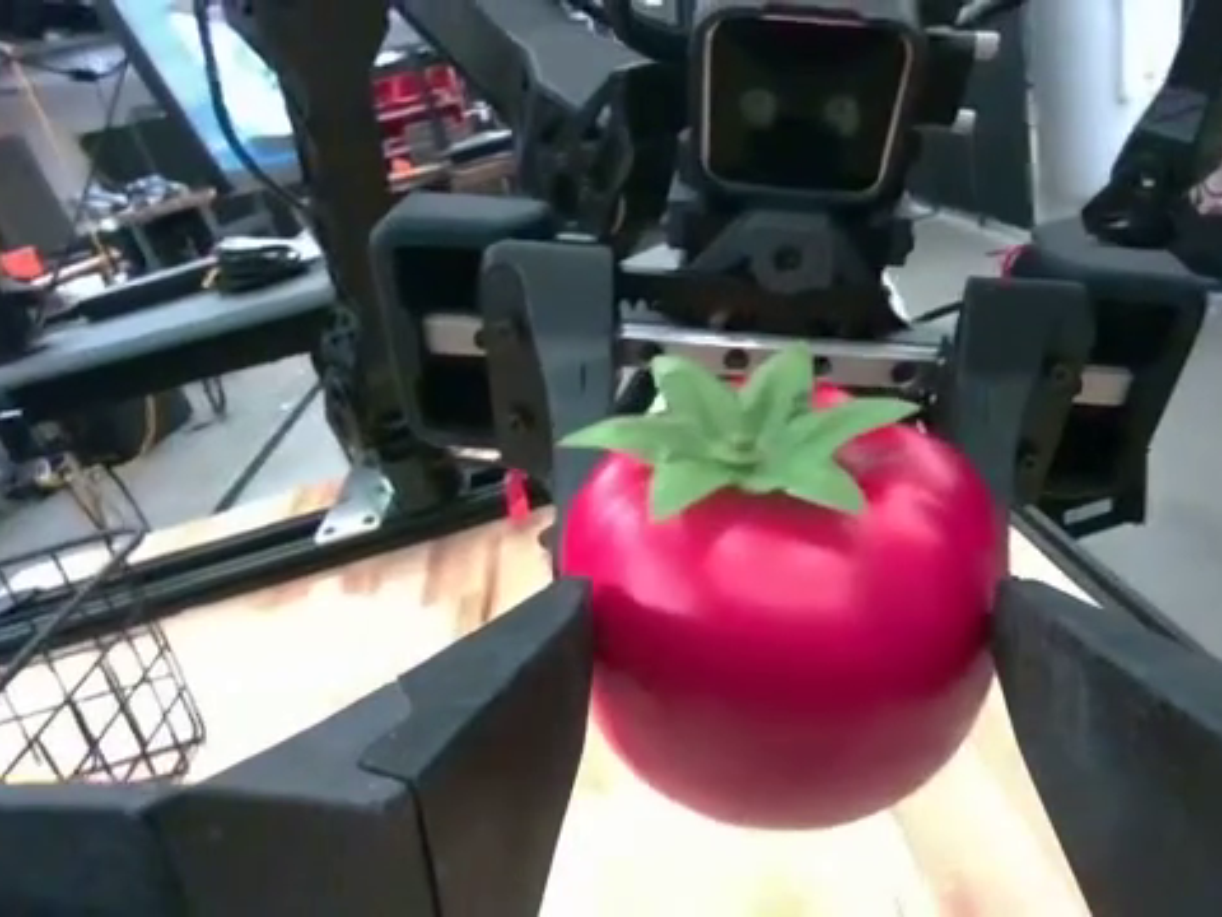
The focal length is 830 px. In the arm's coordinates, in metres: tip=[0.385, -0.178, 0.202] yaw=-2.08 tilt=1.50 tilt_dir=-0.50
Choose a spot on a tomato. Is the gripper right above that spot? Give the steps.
Tomato: at (782, 602)
Where the gripper would land: (798, 610)
Gap right in the image ≈ -0.001 m
Gap up in the image ≈ -0.009 m
Image right, in the arm's axes = (cos(yaw), sin(yaw)) = (cos(-2.08), sin(-2.08)) = (-0.487, -0.873)
Image up, in the arm's axes = (-sin(yaw), cos(yaw)) = (0.873, -0.487)
Move = gap right * image right + gap up * image up = -0.001 * (-0.487, -0.873) + (-0.009) * (0.873, -0.487) = (-0.007, 0.005) m
Goal = tip + move = (0.385, -0.178) + (-0.007, 0.005) = (0.378, -0.173) m
Distance to move = sqrt((-0.007)^2 + 0.005^2) = 0.009 m
Lined up (within 0.02 m)? 0.009 < 0.02, so yes
